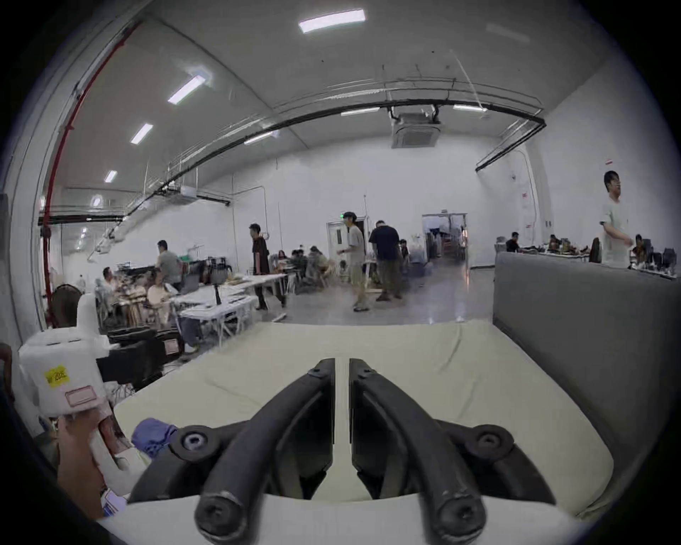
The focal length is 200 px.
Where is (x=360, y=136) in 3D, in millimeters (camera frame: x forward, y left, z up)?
(6460, -760, 5146)

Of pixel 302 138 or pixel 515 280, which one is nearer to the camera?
pixel 515 280

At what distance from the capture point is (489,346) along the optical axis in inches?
34.93

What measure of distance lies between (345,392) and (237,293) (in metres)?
1.64

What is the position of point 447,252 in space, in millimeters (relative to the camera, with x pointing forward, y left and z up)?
(6622, -3874, 745)

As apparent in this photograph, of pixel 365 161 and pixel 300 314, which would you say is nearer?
pixel 300 314

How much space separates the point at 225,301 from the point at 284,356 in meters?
0.87

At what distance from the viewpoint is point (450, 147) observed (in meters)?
5.91

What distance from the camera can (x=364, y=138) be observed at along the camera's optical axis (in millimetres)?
6610

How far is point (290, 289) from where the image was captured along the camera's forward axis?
5.32 metres

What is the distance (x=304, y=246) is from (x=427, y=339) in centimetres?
699.7

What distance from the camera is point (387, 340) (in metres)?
1.22

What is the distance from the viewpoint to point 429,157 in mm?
6183

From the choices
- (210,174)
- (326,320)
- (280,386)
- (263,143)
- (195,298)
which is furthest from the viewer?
(210,174)

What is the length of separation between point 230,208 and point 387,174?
711.8 cm

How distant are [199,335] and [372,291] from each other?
3.64 meters

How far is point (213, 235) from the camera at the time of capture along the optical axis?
875.7 cm

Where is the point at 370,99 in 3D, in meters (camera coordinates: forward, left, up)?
(3.984, -0.781, 4.537)

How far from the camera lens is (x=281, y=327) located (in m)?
1.60

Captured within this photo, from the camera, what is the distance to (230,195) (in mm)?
8215

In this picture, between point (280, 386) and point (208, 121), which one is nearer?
point (280, 386)

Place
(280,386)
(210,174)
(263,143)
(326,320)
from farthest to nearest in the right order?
(210,174) → (263,143) → (326,320) → (280,386)

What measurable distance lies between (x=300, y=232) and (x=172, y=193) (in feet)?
16.17
